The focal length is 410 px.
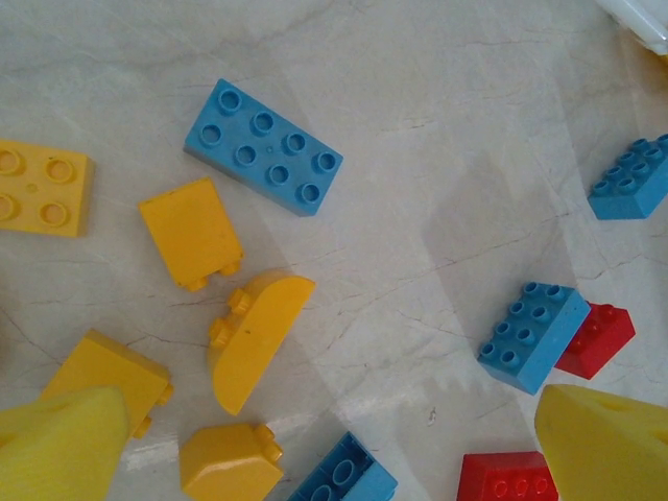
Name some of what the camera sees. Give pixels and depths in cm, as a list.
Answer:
- blue lego (344, 475): 20.7 cm

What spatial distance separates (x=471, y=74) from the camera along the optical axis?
0.236 metres

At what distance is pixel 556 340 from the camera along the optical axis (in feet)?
0.751

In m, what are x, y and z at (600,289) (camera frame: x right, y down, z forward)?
(0.192, 0.027, 0.286)

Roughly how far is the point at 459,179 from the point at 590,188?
4.32 inches

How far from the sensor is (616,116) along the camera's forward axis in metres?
0.283

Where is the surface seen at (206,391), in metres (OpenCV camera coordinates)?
(-0.057, 0.066, 0.191)

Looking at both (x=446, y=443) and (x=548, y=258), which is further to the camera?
(x=548, y=258)

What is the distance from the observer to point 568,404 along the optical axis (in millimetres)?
81

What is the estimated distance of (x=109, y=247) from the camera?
0.569ft

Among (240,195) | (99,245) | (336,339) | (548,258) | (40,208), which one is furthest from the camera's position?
(548,258)

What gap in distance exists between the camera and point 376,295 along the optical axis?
221 mm

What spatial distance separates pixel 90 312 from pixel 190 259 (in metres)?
0.049

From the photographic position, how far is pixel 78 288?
0.558 feet

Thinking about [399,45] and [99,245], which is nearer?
[99,245]

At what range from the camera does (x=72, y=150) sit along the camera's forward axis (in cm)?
16.7

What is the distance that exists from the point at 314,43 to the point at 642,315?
0.304 m

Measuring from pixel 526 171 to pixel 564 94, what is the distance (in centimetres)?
6.0
